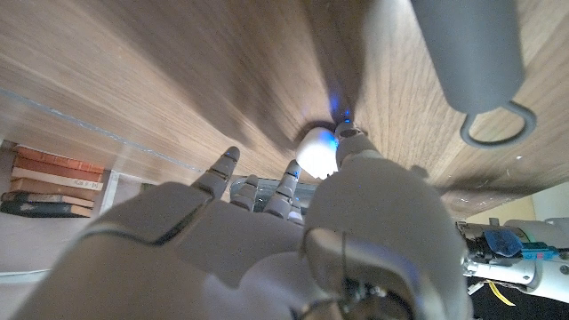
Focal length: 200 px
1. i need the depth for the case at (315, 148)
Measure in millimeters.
151
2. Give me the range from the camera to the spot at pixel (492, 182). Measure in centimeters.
21.7
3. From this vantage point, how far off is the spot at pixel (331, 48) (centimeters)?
9.5
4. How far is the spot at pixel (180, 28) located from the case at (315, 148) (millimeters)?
104
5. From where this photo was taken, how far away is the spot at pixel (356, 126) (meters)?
0.152
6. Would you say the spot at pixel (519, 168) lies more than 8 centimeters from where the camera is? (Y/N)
Y
